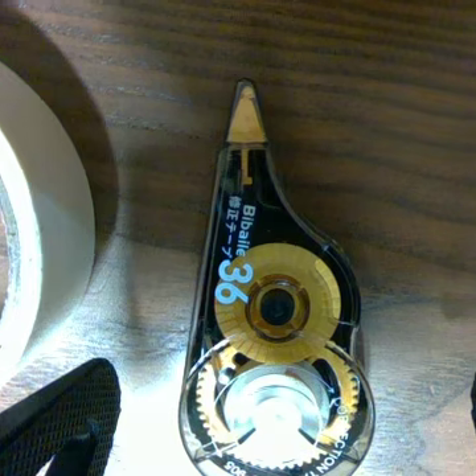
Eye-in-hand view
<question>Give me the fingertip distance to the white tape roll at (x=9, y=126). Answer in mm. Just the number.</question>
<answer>79</answer>
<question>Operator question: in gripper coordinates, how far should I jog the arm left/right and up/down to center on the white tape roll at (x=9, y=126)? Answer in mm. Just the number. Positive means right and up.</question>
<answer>[-54, 56]</answer>
